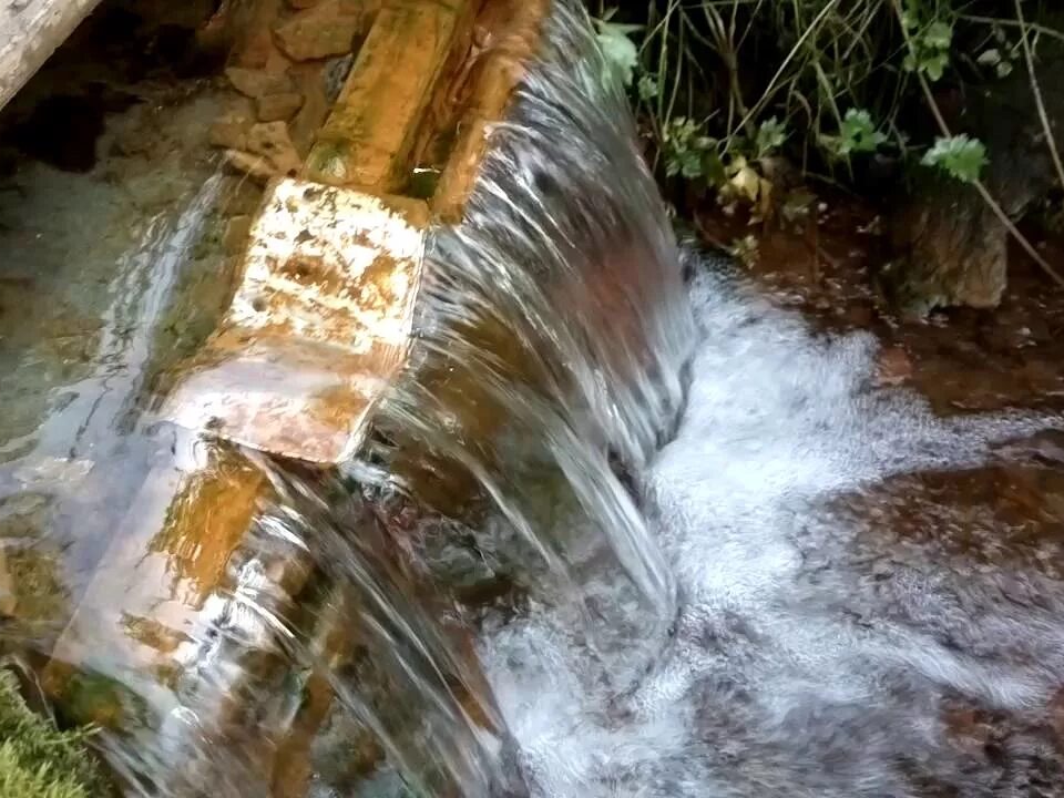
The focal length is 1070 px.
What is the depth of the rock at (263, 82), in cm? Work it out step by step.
Opposite edges: (227, 81), (293, 85)
Physical span ~ 13.2 cm
Span in pixels = sqrt((293 - 227)**2 + (85 - 81)**2) = 66 px
Distance = focal length * physical span / span in pixels = 1070 * 13.2 / 66 = 214.0 cm
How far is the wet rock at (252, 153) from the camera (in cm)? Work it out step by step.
Opposite edges: (223, 151), (299, 152)
Physical span ~ 14.5 cm
Span in pixels = sqrt((299 - 223)**2 + (152 - 151)**2) = 76 px
Distance = focal length * physical span / span in pixels = 1070 * 14.5 / 76 = 204.1 cm
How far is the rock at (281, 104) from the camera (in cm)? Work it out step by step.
Opposite edges: (254, 105), (302, 103)
Physical span ~ 9.3 cm
Span in pixels = sqrt((302 - 254)**2 + (105 - 103)**2) = 48 px
Distance = focal length * physical span / span in pixels = 1070 * 9.3 / 48 = 207.3 cm
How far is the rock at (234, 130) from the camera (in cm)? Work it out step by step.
Opposite edges: (210, 130), (249, 130)
Physical span ~ 7.8 cm
Span in pixels = 249 - 210 = 39 px
Distance = focal length * physical span / span in pixels = 1070 * 7.8 / 39 = 214.0 cm
